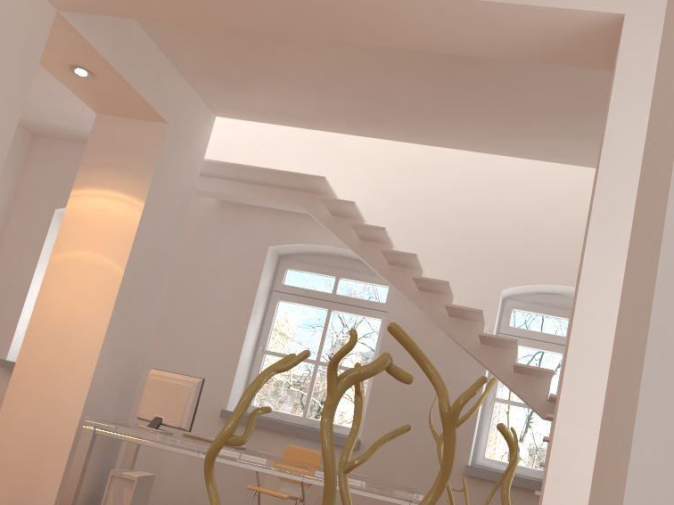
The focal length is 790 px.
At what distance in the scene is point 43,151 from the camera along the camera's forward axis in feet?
28.5

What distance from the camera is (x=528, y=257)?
7.18 metres

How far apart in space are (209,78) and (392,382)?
3.08 meters

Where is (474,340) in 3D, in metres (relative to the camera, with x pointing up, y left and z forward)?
(-0.72, -1.13, 6.41)

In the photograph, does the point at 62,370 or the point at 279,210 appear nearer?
the point at 62,370

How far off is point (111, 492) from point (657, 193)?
5469mm

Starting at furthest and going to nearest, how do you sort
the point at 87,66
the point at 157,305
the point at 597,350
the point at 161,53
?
the point at 157,305 → the point at 161,53 → the point at 87,66 → the point at 597,350

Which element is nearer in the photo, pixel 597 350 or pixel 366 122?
pixel 597 350

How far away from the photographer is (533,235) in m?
7.22

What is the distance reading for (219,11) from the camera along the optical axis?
425cm

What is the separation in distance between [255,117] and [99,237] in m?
1.64

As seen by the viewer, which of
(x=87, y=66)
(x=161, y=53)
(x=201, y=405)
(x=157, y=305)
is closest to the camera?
(x=87, y=66)

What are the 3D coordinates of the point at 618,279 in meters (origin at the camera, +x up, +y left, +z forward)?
(-0.11, -1.12, 3.08)

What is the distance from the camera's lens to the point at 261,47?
17.8ft

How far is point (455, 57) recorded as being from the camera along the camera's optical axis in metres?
4.92

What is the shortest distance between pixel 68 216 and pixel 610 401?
226 inches

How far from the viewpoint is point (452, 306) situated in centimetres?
607

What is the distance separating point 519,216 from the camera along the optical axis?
730 centimetres

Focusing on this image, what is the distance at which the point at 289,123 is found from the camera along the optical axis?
21.8ft

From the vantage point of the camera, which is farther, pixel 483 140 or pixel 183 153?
pixel 183 153

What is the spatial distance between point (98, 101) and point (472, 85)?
2815 millimetres

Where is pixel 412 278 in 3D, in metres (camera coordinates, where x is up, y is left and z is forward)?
(-0.20, -0.60, 6.24)

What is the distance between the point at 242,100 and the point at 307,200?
3.72 feet
